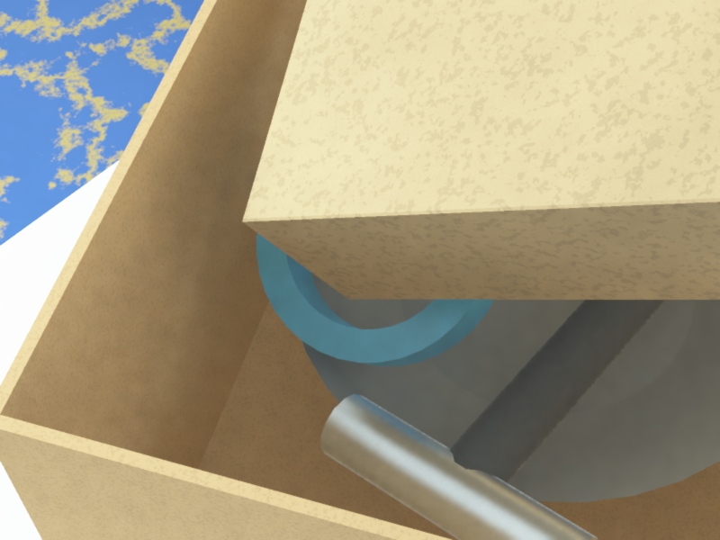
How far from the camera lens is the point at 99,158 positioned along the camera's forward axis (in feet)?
6.297

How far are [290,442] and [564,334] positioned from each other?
177mm

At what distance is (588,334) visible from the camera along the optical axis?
544mm

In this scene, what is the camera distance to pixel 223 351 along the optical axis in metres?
0.657

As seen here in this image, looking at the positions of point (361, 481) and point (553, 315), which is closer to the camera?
point (553, 315)

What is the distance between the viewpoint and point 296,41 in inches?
20.02

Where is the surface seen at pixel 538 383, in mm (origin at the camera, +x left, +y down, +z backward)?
(-69, 44, -530)

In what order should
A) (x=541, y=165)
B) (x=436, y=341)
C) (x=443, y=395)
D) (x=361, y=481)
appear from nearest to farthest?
(x=541, y=165) → (x=436, y=341) → (x=443, y=395) → (x=361, y=481)

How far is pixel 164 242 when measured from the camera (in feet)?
1.778

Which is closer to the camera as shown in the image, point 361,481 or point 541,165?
point 541,165

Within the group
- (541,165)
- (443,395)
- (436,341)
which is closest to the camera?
(541,165)

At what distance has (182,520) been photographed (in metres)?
0.445

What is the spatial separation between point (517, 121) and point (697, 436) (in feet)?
0.635

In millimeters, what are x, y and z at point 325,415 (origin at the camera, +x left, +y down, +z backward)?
(17, 71, -676)

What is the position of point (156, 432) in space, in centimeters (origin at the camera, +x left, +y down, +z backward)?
(8.7, 6.9, -58.7)

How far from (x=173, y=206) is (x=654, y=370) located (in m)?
0.219

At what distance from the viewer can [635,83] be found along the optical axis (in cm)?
41.5

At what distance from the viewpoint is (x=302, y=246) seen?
0.493m

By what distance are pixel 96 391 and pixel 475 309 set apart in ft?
0.497

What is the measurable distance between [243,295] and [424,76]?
231mm

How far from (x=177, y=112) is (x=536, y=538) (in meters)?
0.206

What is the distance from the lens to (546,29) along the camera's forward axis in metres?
0.444
